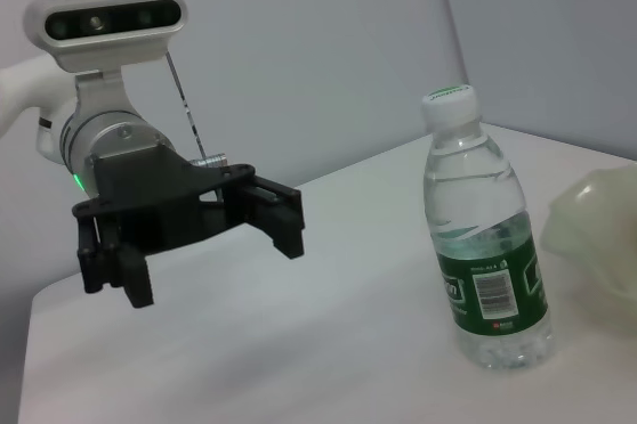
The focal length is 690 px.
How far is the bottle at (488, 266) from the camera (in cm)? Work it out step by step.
Physical span ≈ 17.9 cm
Edges: (448, 87), (511, 367)
Apparent span = √((511 − 448)² + (367 − 87)²) = 287 px
Depth = focal length × physical span / apparent span = 690 × 17.9 / 287 = 43.0 cm
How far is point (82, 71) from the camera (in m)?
0.407
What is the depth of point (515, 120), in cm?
85.2
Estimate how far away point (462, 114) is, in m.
0.398
